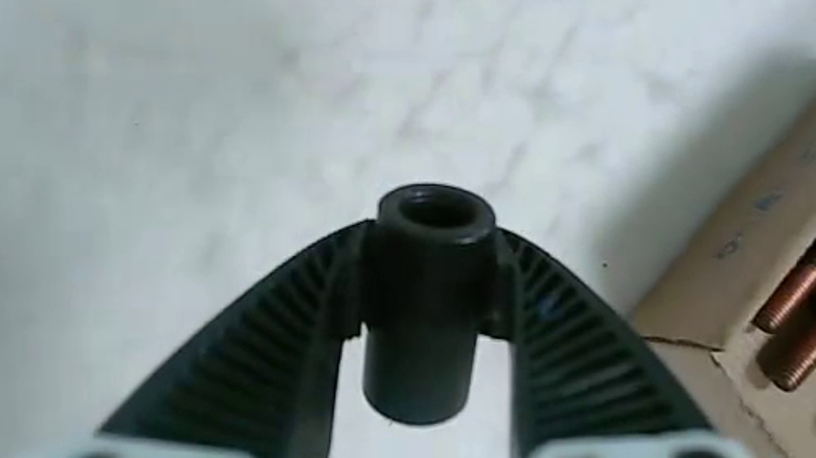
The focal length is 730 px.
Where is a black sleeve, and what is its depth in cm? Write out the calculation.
Pixel: (430, 321)
Opposite edges: (437, 184), (437, 422)
Size in pixels = 422 - 184 = 238 px
Physical size ~ 4.2 cm
Distance = focal length * physical size / size in pixels = 730 * 4.2 / 238 = 12.9 cm
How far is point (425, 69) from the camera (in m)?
0.23
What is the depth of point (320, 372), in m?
0.10
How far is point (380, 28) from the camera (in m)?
0.23
